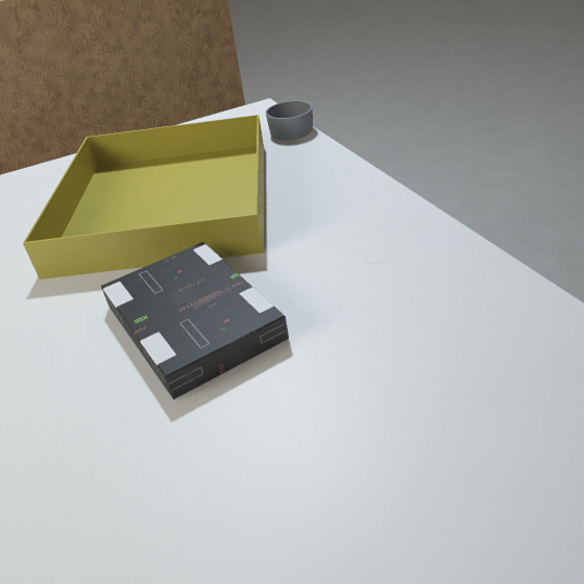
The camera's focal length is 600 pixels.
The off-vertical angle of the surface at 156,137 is 0°.
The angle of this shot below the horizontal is 37°.
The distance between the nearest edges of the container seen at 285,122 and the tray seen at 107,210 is 0.018 m.
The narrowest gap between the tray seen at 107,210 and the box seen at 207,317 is 0.005 m.
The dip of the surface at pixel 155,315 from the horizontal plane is 0°.
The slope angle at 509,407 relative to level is 0°.
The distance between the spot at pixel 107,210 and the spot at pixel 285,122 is 0.209 m.
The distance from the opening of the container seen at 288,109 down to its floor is 0.023 m.
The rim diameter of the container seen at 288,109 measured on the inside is 0.048 m.
